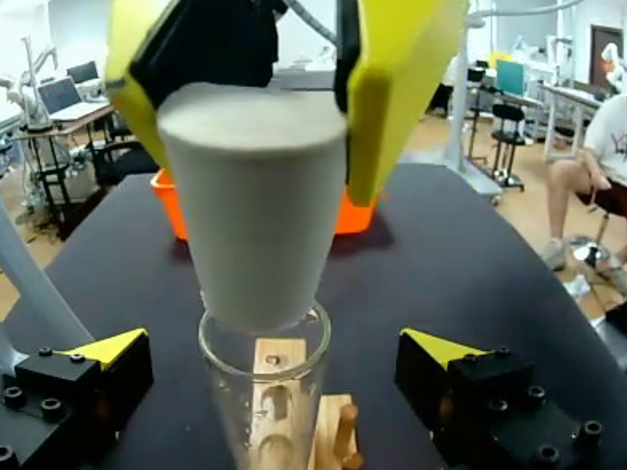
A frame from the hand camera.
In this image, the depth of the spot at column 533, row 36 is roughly 431 cm.
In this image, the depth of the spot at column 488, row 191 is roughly 209 cm.
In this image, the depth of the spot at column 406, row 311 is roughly 34 cm.
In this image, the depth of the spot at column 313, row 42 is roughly 438 cm.
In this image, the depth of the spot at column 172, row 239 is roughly 44 cm.
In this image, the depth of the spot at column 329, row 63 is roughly 244 cm.
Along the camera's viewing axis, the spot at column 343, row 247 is 43 cm out.
